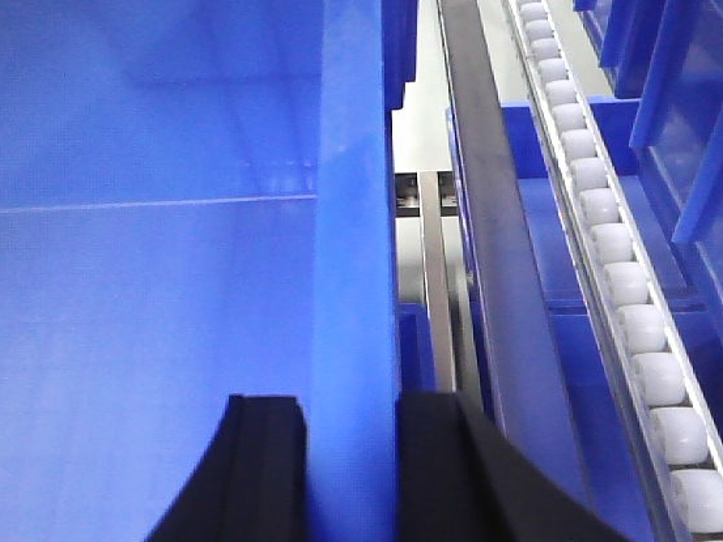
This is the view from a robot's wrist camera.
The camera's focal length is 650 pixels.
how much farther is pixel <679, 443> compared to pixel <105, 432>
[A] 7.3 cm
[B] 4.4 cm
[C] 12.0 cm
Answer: A
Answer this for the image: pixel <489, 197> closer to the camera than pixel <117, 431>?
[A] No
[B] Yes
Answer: A
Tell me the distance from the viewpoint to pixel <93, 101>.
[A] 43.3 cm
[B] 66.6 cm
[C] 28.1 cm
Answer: C
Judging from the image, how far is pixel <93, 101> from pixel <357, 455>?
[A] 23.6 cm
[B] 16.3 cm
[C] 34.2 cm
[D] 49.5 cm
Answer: A
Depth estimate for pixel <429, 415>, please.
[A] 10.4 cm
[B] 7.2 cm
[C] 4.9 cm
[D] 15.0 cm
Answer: A
